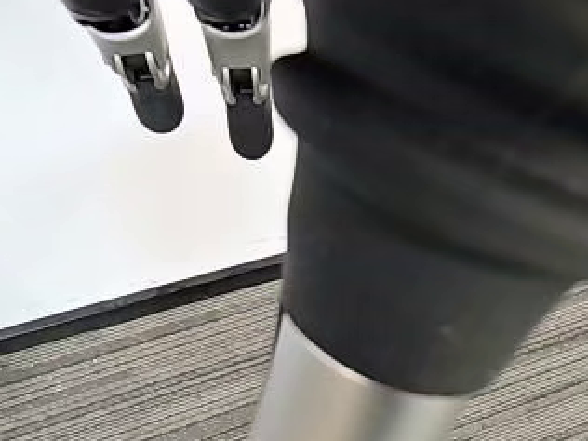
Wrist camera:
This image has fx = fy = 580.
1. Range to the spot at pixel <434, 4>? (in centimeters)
Approx. 4.9 cm.
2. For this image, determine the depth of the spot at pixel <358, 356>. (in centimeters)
Approx. 6.7 cm.
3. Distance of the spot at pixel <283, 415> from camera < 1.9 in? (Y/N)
N.
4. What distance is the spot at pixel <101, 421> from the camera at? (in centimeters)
Approx. 54.8 cm.
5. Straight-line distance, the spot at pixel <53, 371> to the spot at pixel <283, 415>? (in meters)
Approx. 0.554 m.
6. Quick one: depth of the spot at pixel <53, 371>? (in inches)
Approx. 22.1 in.
